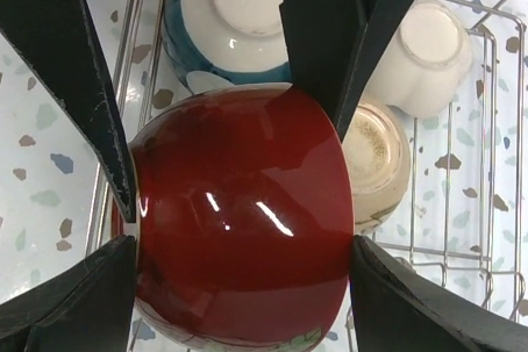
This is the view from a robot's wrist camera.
- Of the beige bowl located at (375,142) and the dish rack located at (491,223), which is farther away from the fingertips on the gripper?
= dish rack
- Would a robot that picked up the white bowl located at (427,58) and carried it to the red bowl located at (243,203) need to move it farther from the camera or closer to the camera?
= closer
- If the robot picked up the white bowl located at (427,58), would it need to carry it left or right to reach the red bowl located at (243,203)?
= left
- In the photo, compared with the red bowl located at (243,203), is the white bowl located at (427,58) down or up?
= up
